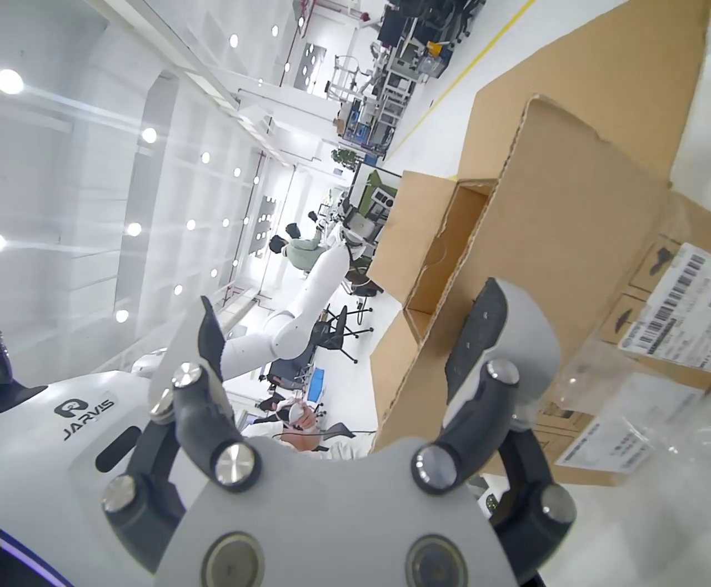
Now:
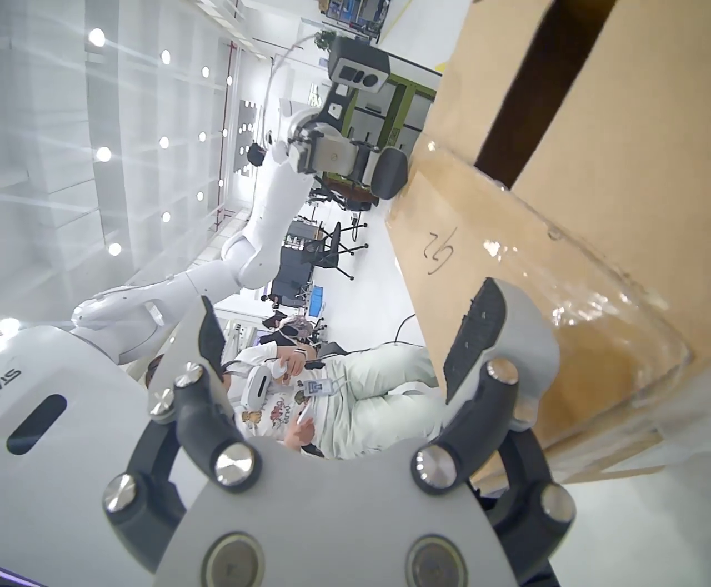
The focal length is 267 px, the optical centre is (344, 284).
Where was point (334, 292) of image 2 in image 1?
[336, 375]
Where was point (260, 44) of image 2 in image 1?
[285, 154]
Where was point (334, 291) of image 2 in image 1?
[336, 374]
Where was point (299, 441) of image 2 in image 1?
hidden
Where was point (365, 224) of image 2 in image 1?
[371, 309]
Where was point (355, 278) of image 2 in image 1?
[358, 361]
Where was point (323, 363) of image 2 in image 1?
[328, 446]
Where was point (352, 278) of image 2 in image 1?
[356, 361]
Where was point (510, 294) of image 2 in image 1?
on the gripper
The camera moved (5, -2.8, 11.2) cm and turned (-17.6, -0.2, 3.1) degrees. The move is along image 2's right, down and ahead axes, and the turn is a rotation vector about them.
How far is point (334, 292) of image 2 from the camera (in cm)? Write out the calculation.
In image 1: (336, 375)
Lens distortion: small
Corrected for the turn = (336, 375) rotated by (17.6, 0.2, -3.1) degrees = (340, 290)
Shift in x = 340 - 334 = 6 px, too small to triangulate
Estimated depth ≈ 401.5 cm
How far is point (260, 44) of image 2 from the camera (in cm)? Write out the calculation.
In image 1: (285, 154)
Lens distortion: too large to triangulate
Estimated depth ≈ 523.5 cm
